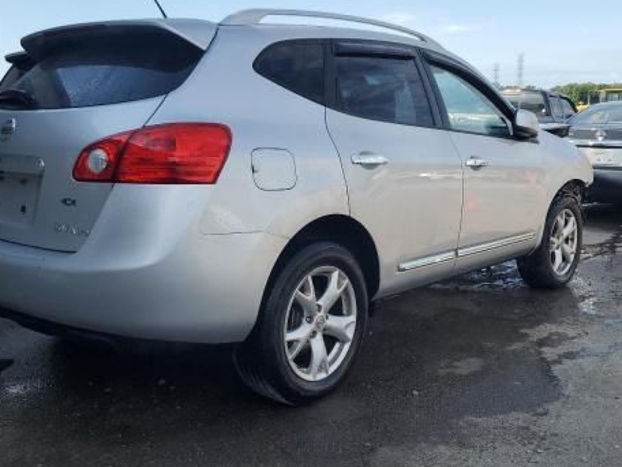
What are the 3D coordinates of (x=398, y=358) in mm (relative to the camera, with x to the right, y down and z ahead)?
(502, 711, 4086)

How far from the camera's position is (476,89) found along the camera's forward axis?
181 inches

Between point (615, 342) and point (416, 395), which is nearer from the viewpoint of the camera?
point (416, 395)

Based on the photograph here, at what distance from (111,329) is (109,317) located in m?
0.06

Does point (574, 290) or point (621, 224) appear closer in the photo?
point (574, 290)

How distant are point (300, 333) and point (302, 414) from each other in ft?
1.21

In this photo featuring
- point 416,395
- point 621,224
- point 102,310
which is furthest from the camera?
point 621,224

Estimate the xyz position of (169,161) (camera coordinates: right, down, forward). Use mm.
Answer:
(-542, -275, 2734)

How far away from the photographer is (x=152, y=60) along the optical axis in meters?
3.02

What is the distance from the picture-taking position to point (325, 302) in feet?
11.1

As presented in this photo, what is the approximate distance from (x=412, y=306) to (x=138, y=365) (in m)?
2.10

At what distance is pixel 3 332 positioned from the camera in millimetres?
4453

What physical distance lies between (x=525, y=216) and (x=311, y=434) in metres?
2.47

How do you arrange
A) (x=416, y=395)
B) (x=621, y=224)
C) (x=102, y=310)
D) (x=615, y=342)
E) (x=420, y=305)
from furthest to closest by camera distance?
(x=621, y=224) → (x=420, y=305) → (x=615, y=342) → (x=416, y=395) → (x=102, y=310)

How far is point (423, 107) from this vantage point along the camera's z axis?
406 cm

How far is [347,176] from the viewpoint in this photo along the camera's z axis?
334 centimetres

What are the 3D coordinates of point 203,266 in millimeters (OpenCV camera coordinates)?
(-415, 129, 2773)

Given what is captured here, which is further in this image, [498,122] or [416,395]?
[498,122]

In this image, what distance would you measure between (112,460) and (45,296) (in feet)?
2.32

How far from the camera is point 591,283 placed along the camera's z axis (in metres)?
5.86

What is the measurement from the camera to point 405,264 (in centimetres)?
382

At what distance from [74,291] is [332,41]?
1.78m

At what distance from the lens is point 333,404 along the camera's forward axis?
11.2 ft
